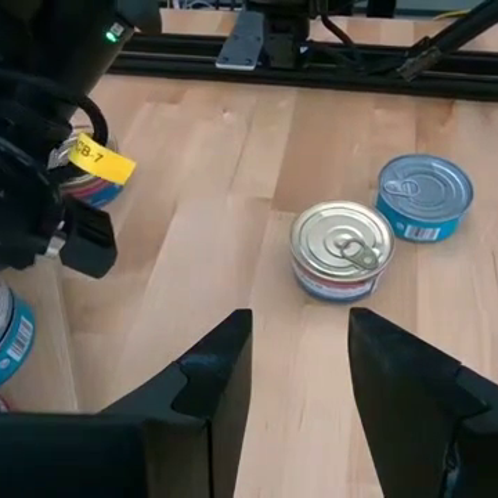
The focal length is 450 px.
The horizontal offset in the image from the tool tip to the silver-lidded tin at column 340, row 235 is 56 mm to the right.
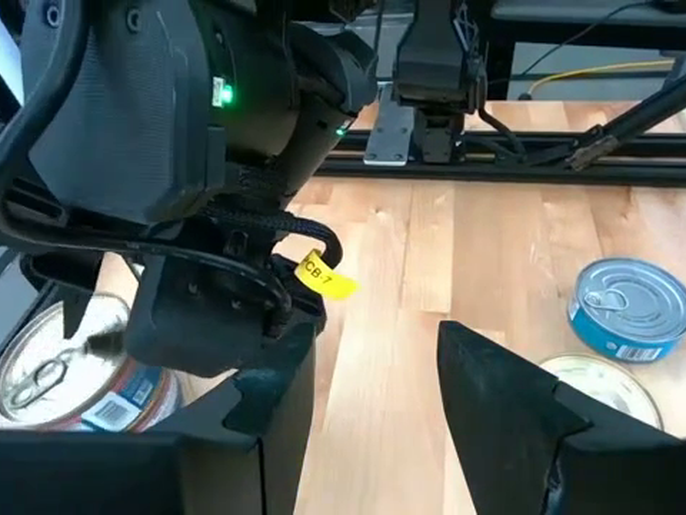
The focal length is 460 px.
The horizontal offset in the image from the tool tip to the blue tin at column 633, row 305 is 225 mm to the right.
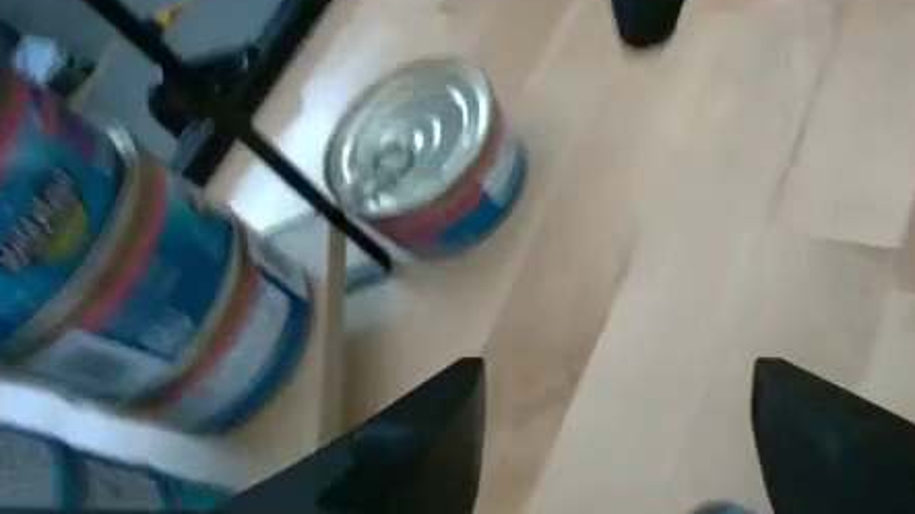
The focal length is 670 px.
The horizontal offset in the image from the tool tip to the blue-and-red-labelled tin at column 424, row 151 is 65 mm to the left.
